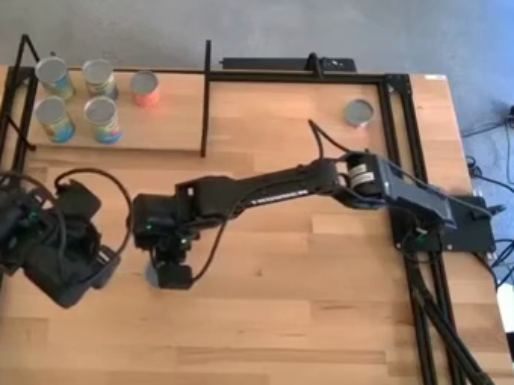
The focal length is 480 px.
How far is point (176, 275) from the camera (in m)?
0.856
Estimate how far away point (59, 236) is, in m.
0.642
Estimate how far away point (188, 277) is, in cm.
86.4
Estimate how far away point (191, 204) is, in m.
0.830
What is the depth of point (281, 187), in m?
0.736
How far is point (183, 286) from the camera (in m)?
0.859
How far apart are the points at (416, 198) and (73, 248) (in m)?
0.588
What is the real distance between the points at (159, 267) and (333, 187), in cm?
34.4
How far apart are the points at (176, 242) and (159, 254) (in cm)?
5.8
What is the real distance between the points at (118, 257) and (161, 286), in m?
0.206
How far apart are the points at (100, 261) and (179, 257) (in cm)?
25.6
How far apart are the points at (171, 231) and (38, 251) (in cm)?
32.2
